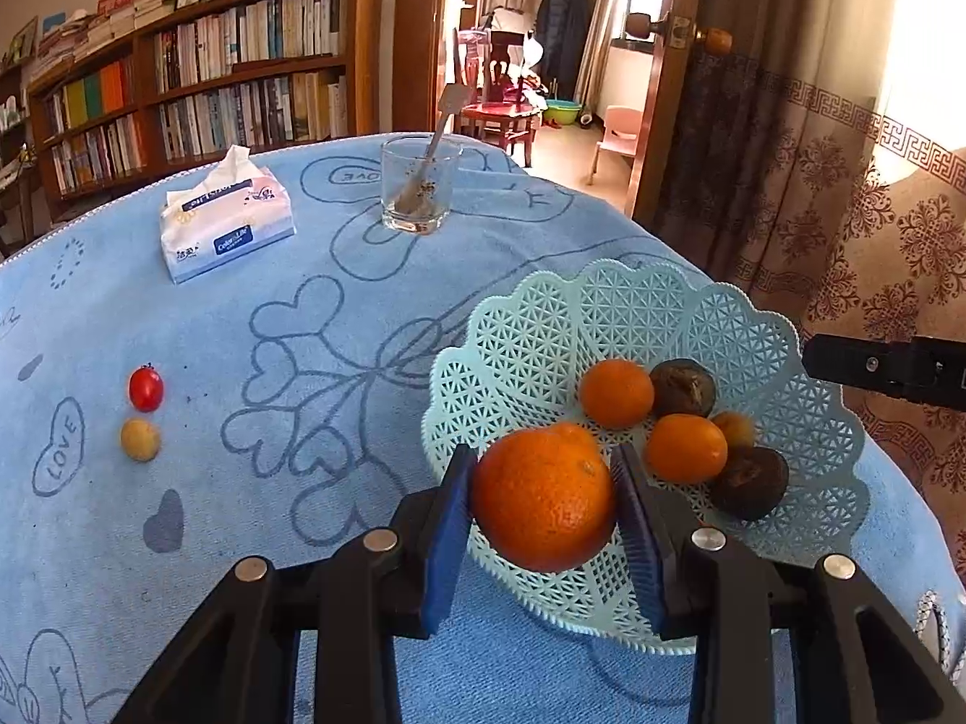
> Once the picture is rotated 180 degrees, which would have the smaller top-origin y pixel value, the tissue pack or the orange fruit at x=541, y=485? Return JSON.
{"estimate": "the orange fruit"}
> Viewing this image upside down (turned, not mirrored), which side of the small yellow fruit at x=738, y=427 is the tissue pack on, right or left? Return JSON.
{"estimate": "right"}
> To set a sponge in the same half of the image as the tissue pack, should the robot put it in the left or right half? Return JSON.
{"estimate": "left"}
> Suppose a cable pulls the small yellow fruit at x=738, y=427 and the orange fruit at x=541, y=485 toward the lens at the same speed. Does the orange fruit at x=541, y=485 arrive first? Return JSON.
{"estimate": "yes"}
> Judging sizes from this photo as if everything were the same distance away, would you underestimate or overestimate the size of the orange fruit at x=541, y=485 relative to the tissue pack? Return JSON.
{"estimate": "overestimate"}
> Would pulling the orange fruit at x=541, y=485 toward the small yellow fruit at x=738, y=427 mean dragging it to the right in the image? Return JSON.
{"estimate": "yes"}
